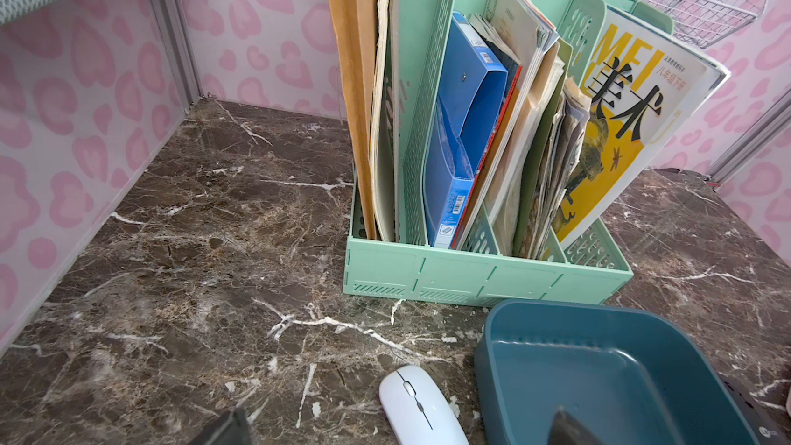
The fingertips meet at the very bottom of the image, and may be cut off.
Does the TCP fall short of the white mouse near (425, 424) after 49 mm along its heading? yes
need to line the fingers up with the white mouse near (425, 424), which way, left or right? right
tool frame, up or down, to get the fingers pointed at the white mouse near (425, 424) down
